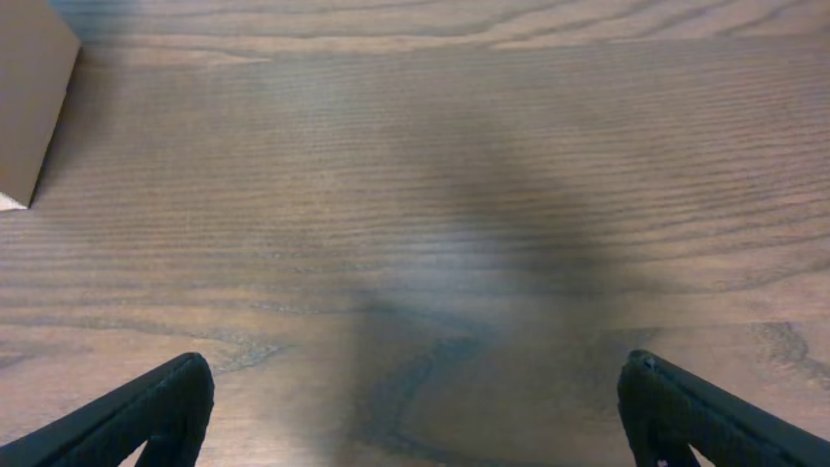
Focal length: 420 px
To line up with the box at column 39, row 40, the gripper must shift left.
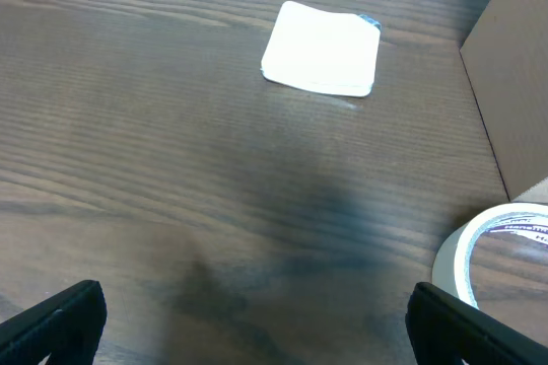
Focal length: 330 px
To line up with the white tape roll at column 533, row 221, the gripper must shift right.
